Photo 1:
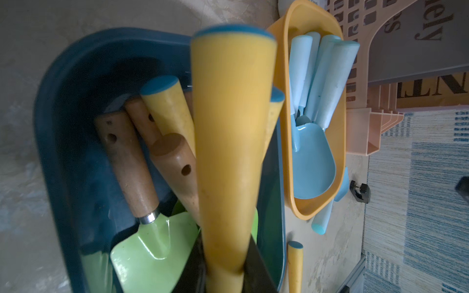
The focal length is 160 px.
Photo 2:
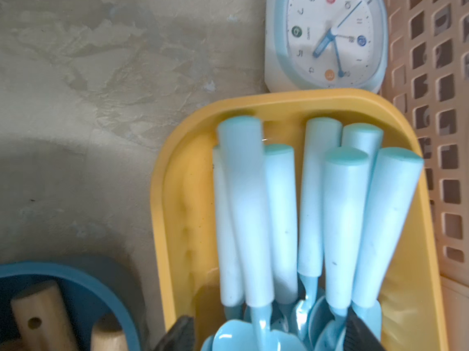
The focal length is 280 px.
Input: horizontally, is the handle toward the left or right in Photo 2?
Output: Right.
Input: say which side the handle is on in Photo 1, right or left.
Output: Left.
